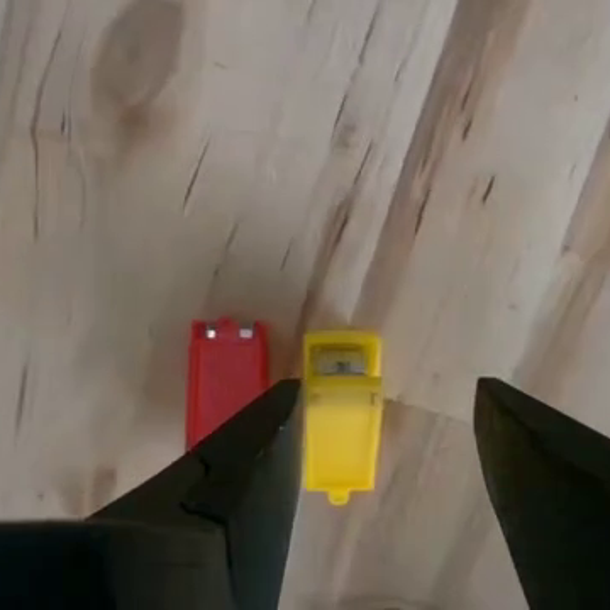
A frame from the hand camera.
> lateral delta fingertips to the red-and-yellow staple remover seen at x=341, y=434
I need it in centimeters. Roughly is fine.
1 left
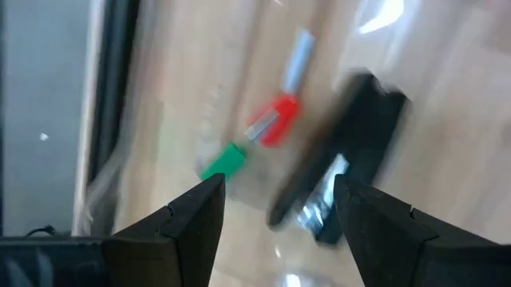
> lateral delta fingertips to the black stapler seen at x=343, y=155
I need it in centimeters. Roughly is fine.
5 right
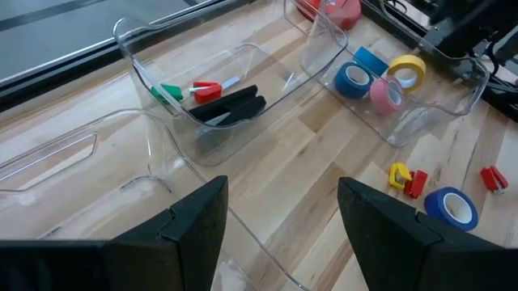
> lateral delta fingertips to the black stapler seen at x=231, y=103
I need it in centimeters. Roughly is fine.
5 left
